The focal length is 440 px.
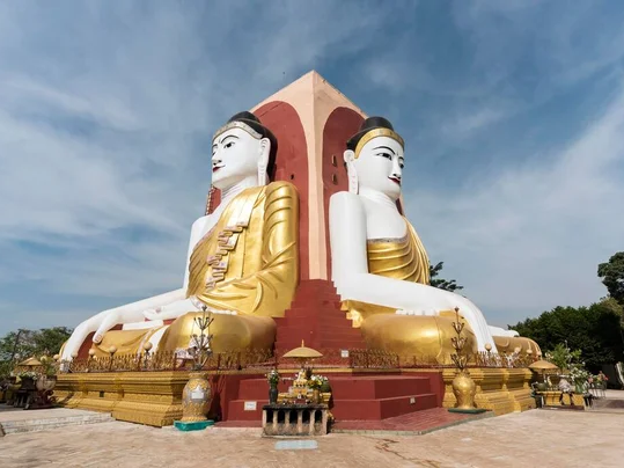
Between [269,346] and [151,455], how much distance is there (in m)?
4.49

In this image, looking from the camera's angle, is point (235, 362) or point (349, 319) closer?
point (235, 362)

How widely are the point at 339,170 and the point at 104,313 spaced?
7.75 m

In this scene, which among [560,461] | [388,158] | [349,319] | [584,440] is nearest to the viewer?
[560,461]

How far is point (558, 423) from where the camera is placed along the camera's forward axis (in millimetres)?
7723

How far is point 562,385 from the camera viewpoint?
1085cm

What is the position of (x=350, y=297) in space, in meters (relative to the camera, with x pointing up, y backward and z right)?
(-1.57, -11.00, 0.95)

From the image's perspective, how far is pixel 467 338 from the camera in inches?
360

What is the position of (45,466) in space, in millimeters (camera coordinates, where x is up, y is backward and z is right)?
(-2396, -4585, -2750)

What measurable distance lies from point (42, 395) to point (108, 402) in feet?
6.65

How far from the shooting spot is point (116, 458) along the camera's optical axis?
4.89m

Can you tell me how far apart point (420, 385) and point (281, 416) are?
3315 mm

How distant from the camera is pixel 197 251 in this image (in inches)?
491

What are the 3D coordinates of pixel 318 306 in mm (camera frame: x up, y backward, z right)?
(-1701, -10414, 163)

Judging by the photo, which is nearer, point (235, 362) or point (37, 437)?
point (37, 437)

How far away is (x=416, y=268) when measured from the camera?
12.6 metres

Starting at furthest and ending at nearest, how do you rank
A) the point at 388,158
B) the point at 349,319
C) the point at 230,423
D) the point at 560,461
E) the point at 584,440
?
the point at 388,158
the point at 349,319
the point at 230,423
the point at 584,440
the point at 560,461

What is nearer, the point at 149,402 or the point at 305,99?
the point at 149,402

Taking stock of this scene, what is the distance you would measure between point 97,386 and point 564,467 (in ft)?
27.5

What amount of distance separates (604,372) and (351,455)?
102 feet

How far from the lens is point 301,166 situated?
43.5 ft

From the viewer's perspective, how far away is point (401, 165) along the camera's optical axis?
1342 centimetres

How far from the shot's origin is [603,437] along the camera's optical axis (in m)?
6.22
